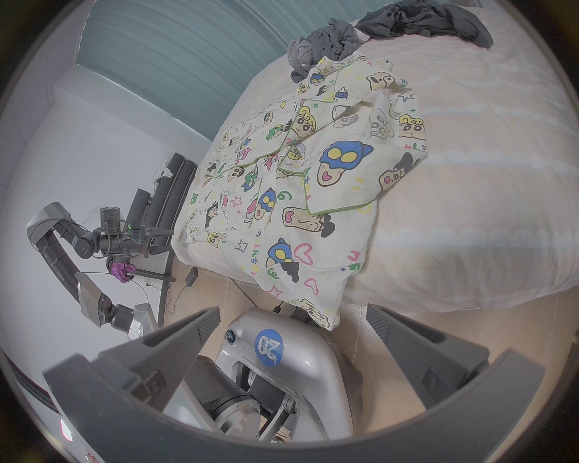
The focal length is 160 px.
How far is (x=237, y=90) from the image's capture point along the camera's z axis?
4.333 feet

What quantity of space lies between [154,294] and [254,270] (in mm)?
2368

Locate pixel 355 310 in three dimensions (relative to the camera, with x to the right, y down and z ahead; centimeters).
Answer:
(23.3, 27.8, 48.9)

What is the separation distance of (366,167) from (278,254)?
13.2 centimetres

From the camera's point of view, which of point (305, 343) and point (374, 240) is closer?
point (374, 240)

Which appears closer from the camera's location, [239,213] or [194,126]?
[239,213]

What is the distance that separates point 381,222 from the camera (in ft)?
0.42

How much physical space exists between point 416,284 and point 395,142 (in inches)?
5.38

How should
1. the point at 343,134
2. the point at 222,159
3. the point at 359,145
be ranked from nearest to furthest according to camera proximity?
the point at 359,145 → the point at 343,134 → the point at 222,159

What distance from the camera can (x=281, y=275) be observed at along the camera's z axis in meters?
0.18

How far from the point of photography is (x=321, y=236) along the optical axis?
139 mm

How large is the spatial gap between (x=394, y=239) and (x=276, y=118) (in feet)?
1.15

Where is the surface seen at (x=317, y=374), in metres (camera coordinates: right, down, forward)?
(0.060, 0.302, 0.257)

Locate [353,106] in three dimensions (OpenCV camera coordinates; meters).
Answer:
(0.090, -0.177, 0.173)

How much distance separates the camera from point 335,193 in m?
0.13

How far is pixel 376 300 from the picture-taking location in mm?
144

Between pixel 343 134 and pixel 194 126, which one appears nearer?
pixel 343 134

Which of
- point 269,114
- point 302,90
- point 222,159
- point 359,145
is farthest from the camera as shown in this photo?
point 222,159

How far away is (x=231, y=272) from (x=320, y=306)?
0.22m

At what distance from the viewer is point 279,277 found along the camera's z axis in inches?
7.30

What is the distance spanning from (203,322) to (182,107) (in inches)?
97.20

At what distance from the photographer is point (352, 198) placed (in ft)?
0.40

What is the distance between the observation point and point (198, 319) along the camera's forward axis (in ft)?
0.22
